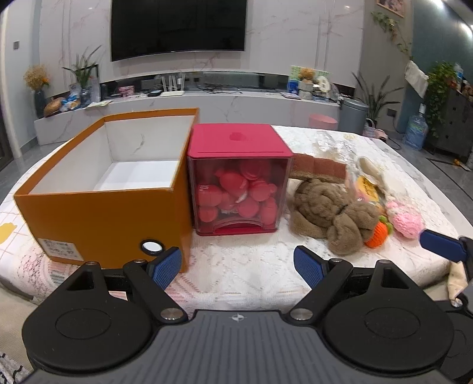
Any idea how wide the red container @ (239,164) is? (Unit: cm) 11.8 centimeters.
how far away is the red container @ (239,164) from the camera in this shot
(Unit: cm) 24.9 centimeters.
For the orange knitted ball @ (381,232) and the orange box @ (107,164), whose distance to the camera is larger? The orange box.
